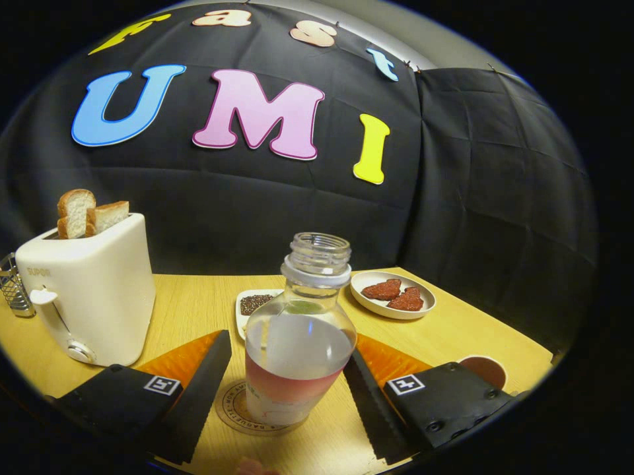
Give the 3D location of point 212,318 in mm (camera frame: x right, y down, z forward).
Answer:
(-154, 140, 276)

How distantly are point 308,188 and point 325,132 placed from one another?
8.41 inches

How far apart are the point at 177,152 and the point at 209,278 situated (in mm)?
340

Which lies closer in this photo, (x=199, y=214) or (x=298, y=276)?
(x=298, y=276)

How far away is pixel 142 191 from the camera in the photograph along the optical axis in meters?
0.36

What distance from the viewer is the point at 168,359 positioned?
0.258 feet

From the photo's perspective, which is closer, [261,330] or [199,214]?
[261,330]

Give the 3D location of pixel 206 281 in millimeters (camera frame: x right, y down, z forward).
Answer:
(-222, 102, 389)

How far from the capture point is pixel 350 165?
2.212 feet

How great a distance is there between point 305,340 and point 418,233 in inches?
39.82

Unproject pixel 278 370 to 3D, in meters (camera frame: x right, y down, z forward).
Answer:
(-0.016, 0.074, 0.084)

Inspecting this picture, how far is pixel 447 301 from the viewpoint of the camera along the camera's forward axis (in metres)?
0.46

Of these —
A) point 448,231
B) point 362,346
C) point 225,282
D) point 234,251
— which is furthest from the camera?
point 448,231

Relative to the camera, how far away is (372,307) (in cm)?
36.7

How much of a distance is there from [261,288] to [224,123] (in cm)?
45.1

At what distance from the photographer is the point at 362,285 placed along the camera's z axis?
47.7 cm

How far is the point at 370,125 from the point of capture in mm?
690

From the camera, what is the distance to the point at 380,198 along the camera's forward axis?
0.80m

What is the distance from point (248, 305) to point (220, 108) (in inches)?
20.36

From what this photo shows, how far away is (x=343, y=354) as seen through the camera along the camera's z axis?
95mm

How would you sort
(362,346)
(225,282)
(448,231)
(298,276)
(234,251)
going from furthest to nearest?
1. (448,231)
2. (234,251)
3. (225,282)
4. (362,346)
5. (298,276)

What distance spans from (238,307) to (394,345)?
0.26m

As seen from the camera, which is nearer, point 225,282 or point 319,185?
point 225,282
